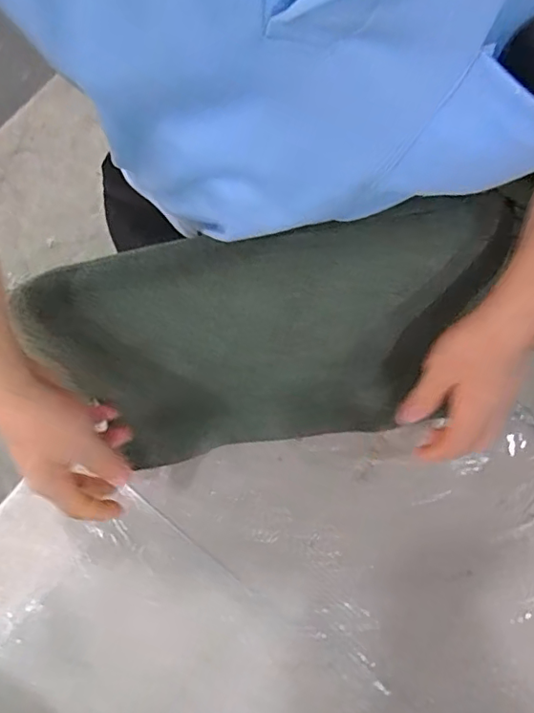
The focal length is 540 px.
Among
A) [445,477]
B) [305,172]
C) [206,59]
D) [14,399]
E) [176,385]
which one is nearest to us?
[206,59]

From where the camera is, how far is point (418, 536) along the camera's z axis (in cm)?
55.5

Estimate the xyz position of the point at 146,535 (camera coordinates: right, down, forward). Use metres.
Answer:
(-0.124, 0.183, 0.556)

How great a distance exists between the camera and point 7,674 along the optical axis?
0.530 m

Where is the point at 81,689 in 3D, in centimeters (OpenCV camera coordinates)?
(-17.9, 32.2, 52.8)

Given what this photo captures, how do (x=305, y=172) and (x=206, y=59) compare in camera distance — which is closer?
(x=206, y=59)

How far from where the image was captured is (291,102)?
9.75 inches

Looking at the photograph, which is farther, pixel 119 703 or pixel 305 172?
pixel 119 703

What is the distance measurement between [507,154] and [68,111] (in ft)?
5.171

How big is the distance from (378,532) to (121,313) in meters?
0.339

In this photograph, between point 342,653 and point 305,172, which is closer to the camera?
point 305,172

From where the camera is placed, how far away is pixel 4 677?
20.85 inches

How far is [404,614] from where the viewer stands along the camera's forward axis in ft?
1.763

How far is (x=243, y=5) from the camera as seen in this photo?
0.689ft

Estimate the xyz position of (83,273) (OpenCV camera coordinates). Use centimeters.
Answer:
(-14.4, -6.5, 41.9)

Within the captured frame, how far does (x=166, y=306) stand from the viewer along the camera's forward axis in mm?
432

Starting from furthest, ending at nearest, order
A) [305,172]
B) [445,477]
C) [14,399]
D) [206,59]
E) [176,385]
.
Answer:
[445,477], [176,385], [14,399], [305,172], [206,59]

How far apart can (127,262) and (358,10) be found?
0.860 feet

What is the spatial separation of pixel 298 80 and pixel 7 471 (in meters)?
1.361

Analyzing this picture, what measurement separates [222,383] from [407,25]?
0.360m

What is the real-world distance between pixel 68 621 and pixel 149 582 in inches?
3.48

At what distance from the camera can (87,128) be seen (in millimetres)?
1527

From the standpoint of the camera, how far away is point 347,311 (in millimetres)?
462
